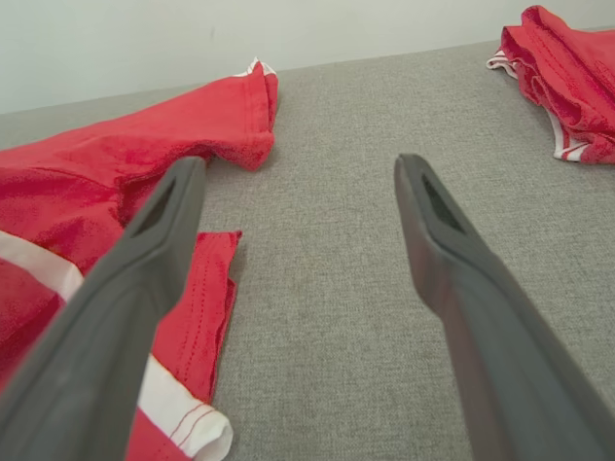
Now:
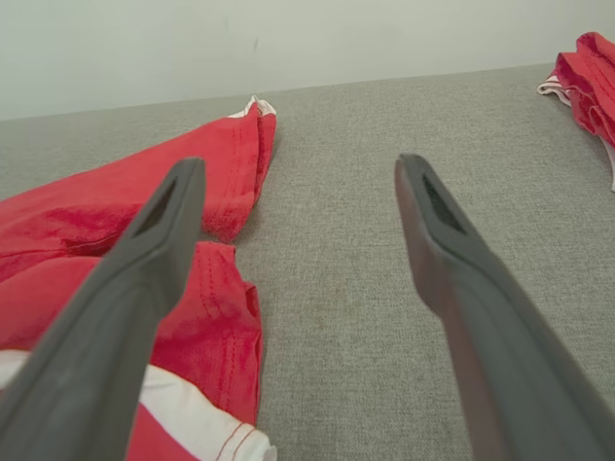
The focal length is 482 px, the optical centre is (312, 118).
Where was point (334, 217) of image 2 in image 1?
[284, 198]
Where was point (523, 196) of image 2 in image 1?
[469, 167]
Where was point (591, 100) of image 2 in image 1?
[533, 71]
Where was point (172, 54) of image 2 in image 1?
[127, 47]
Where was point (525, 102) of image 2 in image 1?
[474, 77]
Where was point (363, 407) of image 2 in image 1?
[310, 380]
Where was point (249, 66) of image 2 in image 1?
[207, 55]
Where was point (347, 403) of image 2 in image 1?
[295, 378]
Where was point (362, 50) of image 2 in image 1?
[319, 34]
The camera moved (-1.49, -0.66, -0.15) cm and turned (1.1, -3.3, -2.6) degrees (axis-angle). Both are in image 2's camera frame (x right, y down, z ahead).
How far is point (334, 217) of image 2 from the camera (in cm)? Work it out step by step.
In image 1: (284, 198)
Lens distortion: small
Corrected for the turn = (284, 198) rotated by (-1.1, 3.3, 2.6) degrees = (308, 207)
Shift in x = 308 - 334 = -26 px
Pixels from centre = 308 - 312 = -4 px
Depth = (focal length * move right - pixels from centre * move ahead) / shift = (482 * (-1.49) - (-4) * (-0.15)) / (-26) = (-718.18 - 0.6) / (-26) = -718.78 / (-26) = 27.6 cm
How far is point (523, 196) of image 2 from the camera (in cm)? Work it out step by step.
In image 1: (469, 167)
Lens distortion: small
Corrected for the turn = (469, 167) rotated by (-1.1, 3.3, 2.6) degrees = (498, 185)
Shift in x = 498 - 523 = -25 px
Pixels from centre = 498 - 312 = 186 px
Depth = (focal length * move right - pixels from centre * move ahead) / shift = (482 * (-1.49) - 186 * (-0.15)) / (-25) = (-718.18 - (-27.9)) / (-25) = -690.28 / (-25) = 27.6 cm
